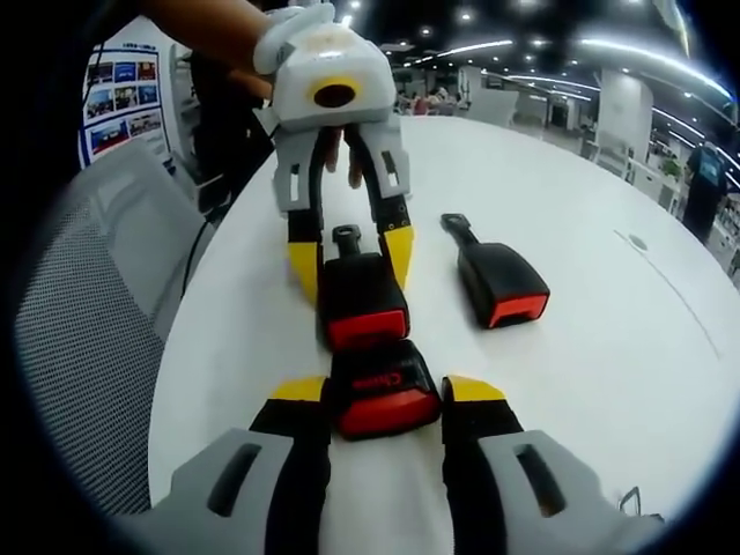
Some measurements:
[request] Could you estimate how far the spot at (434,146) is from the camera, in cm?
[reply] Around 59.8cm
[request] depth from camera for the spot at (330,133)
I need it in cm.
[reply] Around 16.5cm
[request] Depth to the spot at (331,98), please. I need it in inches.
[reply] Around 4.2in
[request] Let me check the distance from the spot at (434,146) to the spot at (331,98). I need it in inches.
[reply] Around 23.0in
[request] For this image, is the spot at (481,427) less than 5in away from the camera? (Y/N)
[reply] Y
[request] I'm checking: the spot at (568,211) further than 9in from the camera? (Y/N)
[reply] Y
